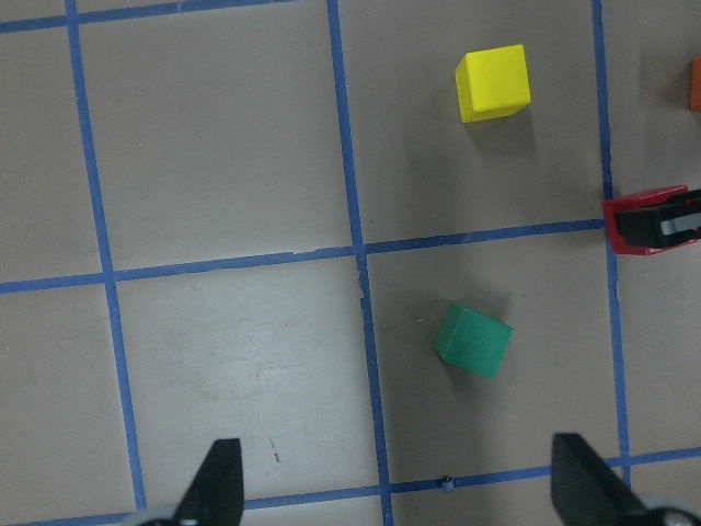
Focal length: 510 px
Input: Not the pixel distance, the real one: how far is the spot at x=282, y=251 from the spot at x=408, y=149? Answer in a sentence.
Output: The distance is about 15.3 centimeters.
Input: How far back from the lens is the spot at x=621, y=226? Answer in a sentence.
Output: That's 43.5 centimeters.
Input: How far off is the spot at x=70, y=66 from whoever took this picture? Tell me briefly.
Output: Depth: 46.8 centimeters.
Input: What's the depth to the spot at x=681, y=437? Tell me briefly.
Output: 50.6 centimeters or so.
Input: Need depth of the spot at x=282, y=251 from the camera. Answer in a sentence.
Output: It's about 48.5 centimeters away.
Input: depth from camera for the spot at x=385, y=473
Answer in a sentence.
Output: It's 50.4 centimeters away.
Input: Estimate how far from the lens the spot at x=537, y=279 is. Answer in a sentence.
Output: It's about 49.1 centimeters away.
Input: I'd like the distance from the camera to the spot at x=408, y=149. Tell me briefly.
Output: 47.9 centimeters, roughly.
